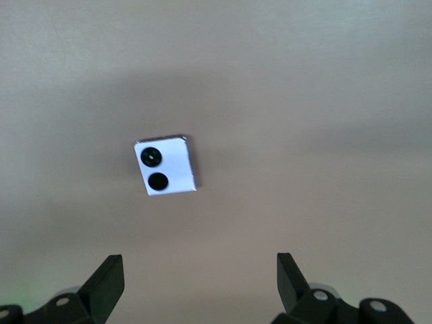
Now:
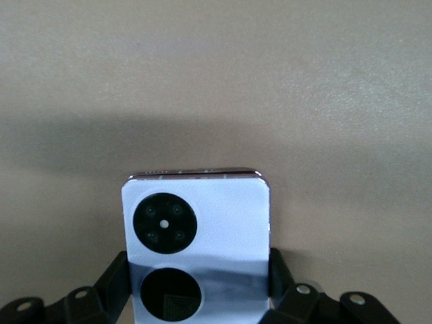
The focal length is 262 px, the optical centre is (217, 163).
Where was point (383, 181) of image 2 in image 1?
[224, 124]
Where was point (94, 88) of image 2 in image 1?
[111, 114]
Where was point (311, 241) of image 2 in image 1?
[205, 152]
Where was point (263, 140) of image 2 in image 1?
[177, 120]
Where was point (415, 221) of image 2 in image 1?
[240, 136]
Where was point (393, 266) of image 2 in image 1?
[238, 154]
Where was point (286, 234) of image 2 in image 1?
[196, 151]
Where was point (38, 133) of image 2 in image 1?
[96, 135]
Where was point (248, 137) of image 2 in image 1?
[171, 120]
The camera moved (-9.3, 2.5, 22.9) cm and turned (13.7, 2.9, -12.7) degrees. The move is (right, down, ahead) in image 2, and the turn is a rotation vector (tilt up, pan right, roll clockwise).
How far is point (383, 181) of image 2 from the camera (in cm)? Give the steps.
In image 1: (224, 124)
Lens distortion: small
With the camera's turn undone = (224, 124) rotated by (-13.7, -2.9, 12.7) degrees = (212, 188)
Parallax in x = 212 - 383 = -171 px
Pixels from centre = 212 - 217 = -5 px
Depth = (focal length * move right - pixels from centre * move ahead) / parallax = (262 * (-9.3) - (-5) * 22.9) / (-171) = (-2436.6 - (-114.5)) / (-171) = -2322.1 / (-171) = 13.6 cm
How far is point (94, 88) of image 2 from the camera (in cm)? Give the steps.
In image 1: (111, 114)
Lens distortion: small
With the camera's turn undone = (111, 114) rotated by (-13.7, -2.9, 12.7) degrees = (105, 153)
Parallax in y = 153 - 88 = 65 px
Pixels from centre = 153 - 163 = -10 px
Depth = (focal length * move down - pixels from centre * move ahead) / parallax = (262 * 2.5 - (-10) * 22.9) / 65 = (655 - (-229)) / 65 = 884 / 65 = 13.6 cm
